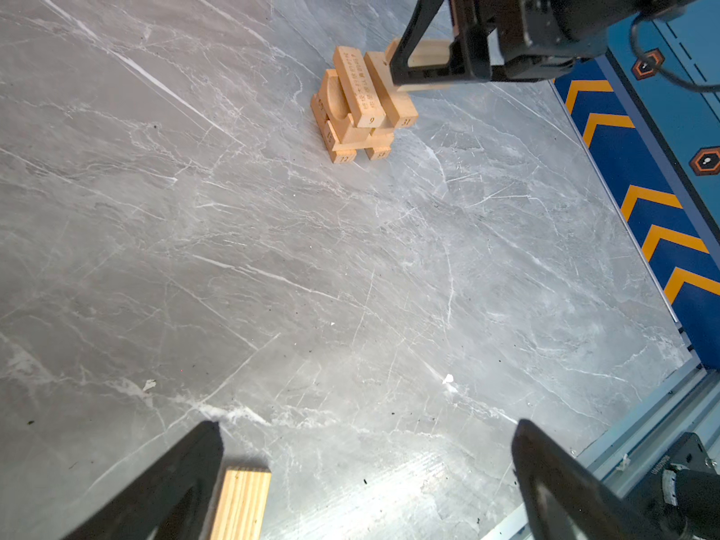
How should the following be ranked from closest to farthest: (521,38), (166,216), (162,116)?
(521,38) → (166,216) → (162,116)

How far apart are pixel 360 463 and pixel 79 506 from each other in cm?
17.6

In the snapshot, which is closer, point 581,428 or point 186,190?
point 186,190

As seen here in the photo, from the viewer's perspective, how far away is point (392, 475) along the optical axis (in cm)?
25.3

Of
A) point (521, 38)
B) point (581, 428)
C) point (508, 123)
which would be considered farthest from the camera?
point (508, 123)

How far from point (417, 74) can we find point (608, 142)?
0.627 metres

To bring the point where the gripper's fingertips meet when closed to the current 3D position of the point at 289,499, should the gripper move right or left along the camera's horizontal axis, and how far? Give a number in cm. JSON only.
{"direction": "left", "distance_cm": 5.2}

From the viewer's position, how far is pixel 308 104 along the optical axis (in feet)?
1.121

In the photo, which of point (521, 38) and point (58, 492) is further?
point (58, 492)

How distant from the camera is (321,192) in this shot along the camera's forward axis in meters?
0.311

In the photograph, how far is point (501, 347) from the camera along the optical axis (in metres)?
0.336

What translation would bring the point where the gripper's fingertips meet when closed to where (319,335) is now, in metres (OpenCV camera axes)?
(-0.037, 0.003, 0.171)

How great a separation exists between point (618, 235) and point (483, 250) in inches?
12.77

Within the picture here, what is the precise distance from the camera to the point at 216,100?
29.9cm

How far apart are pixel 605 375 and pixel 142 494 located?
1.614 ft

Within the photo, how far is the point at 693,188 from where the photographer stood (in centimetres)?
50.9

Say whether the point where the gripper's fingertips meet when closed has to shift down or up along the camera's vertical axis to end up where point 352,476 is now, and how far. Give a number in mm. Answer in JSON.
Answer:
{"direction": "down", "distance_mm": 102}

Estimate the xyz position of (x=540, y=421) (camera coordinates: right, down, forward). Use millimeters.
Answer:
(195, 153, 325)

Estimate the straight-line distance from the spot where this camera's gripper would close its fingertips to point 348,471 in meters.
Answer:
0.177

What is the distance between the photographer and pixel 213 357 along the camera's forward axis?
23.1 centimetres

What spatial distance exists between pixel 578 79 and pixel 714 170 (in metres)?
0.295

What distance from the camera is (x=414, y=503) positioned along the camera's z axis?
0.827ft

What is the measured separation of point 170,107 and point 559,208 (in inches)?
20.58

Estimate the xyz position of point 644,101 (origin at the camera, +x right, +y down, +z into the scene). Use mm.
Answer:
(532, -294, 546)

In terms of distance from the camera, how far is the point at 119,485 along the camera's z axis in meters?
0.192

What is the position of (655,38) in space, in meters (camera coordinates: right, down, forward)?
(0.529, -0.387, 0.518)

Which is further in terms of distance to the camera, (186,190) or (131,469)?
(186,190)
